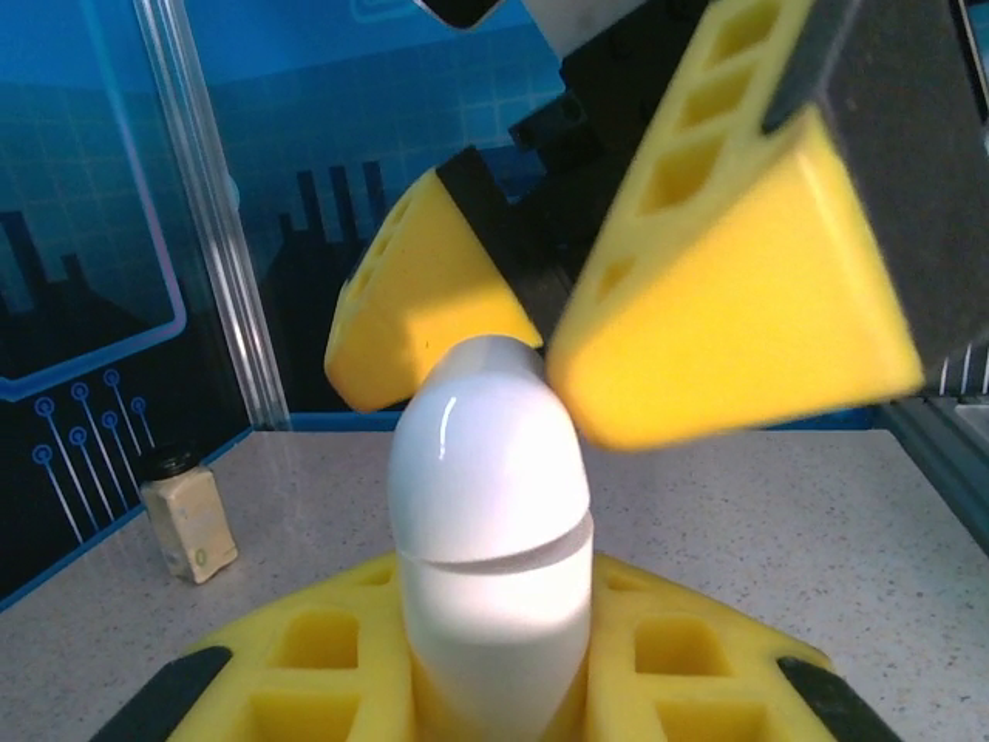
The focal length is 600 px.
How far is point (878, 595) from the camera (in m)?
0.366
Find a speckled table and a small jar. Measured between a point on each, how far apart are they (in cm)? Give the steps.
Speckled table: at (866, 541), depth ≈ 41.3 cm
Small jar: at (189, 523), depth ≈ 45.1 cm
Difference across the image ≈ 48.8 cm
Depth difference = 45.1 − 41.3 = 3.8 cm
Total distance = √(difference across the image² + depth difference²) = √(48.8² + 3.8²) = 48.9 cm
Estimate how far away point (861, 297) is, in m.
0.061
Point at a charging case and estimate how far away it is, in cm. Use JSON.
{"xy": [492, 510], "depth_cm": 5.3}
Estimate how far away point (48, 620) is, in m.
0.451
